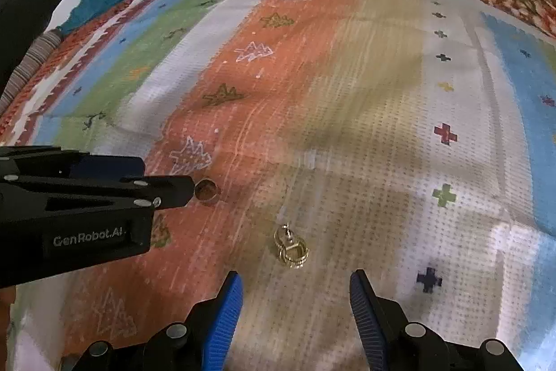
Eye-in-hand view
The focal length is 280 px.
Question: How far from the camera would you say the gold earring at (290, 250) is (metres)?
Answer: It's about 0.169 m away.

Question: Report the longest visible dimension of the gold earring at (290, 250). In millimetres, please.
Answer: My estimate is 27 mm.

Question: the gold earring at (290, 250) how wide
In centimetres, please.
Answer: Something like 1.9 cm.

